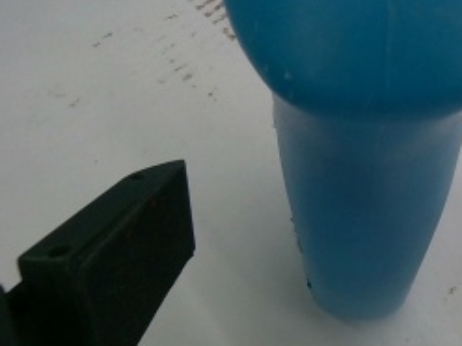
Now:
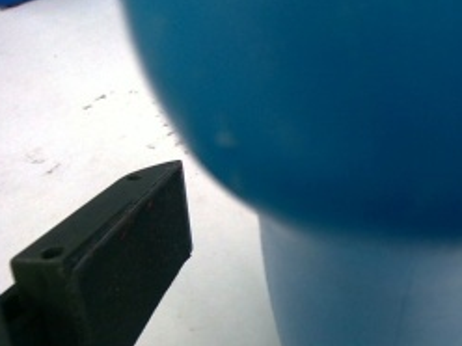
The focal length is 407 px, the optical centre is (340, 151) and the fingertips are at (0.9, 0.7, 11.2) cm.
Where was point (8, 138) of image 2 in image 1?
[27, 74]
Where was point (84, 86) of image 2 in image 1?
[90, 24]
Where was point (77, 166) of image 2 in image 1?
[96, 99]
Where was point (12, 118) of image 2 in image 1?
[27, 55]
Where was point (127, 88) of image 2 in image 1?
[131, 26]
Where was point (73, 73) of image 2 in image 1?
[76, 11]
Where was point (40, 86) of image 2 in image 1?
[47, 24]
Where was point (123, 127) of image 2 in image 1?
[133, 63]
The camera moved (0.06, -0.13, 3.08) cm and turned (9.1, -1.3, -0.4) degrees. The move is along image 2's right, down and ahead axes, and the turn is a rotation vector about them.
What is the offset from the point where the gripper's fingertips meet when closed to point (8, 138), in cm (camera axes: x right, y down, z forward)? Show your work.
Same point in image 1: (27, 74)
Lens distortion: small
Without the rotation = (27, 74) rotated by (-9.1, 1.3, 0.4) degrees = (47, 138)
Disparity in x = 47 − 8 = 39 px
Pixels from centre = 47 − 340 = -293 px
Depth = (focal length × move right − pixels from centre × move ahead) / disparity = (407 × 0.06 − (-293) × 3.08) / 39 = (24.42 − (-902.44)) / 39 = 926.86 / 39 = 23.8 cm
Right of the camera ≈ -19.7 cm
Down from the camera ≈ -0.8 cm
From the fingertips = (right, down, depth) − fingertips = (-19.7, -0.8, 23.8) − (0.9, 0.7, 11.2) = (-20.6, -1.5, 12.6) cm
Between the fingers? no
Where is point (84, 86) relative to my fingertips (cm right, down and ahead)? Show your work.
Same point in image 1: (90, 24)
Lens distortion: small
Without the rotation = (90, 24) rotated by (-9.1, 1.3, 0.4) degrees = (112, 92)
Disparity in x = 112 − 84 = 28 px
Pixels from centre = 112 − 340 = -228 px
Depth = (focal length × move right − pixels from centre × move ahead) / disparity = (407 × 0.06 − (-228) × 3.08) / 28 = (24.42 − (-702.24)) / 28 = 726.66 / 28 = 26.0 cm
Right of the camera = (x − centre x) × depth / focal length = (84 − 340) × 26.0 / 407 = -16.4 cm
Down from the camera = (y − centre y) × depth / focal length = (86 − 151) × 26.0 / 407 = -4.2 cm
From the fingertips = (right, down, depth) − fingertips = (-16.4, -4.2, 26.0) − (0.9, 0.7, 11.2) = (-17.3, -4.9, 14.8) cm
Between the fingers? no
